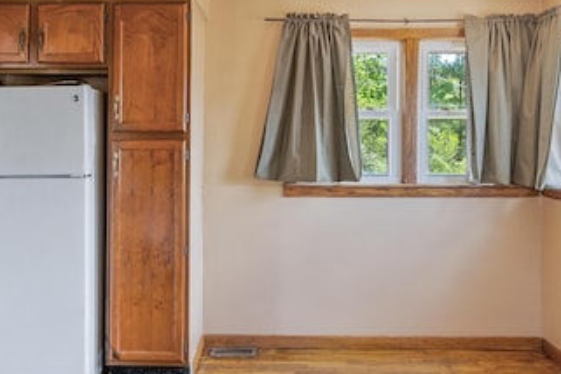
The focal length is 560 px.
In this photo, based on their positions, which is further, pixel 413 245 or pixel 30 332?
pixel 413 245

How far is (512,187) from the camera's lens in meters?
3.72

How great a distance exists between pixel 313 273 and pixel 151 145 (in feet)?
4.58

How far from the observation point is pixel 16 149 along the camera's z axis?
3.07 meters

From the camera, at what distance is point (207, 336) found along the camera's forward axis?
385 centimetres

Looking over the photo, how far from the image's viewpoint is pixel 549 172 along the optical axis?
3.51 metres

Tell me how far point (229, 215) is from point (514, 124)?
1.97 meters

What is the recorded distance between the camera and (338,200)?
3.78 metres

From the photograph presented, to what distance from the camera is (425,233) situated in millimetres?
3782

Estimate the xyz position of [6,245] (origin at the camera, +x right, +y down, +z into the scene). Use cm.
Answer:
(-149, 31, 311)

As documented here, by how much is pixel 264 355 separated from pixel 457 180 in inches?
68.0

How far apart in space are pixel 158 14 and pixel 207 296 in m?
1.85

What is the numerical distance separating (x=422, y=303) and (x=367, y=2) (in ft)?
6.75

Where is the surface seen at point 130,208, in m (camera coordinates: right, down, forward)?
(-0.86, 0.12, 3.25)

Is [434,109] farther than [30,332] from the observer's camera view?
Yes

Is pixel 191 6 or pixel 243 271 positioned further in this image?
pixel 243 271

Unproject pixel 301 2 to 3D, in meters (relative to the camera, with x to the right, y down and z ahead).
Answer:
(0.14, -1.24, 3.70)

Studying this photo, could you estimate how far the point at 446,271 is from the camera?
3800 mm

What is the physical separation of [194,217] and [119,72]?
0.97 m

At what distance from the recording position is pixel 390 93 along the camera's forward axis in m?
3.82

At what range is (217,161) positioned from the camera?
380 centimetres
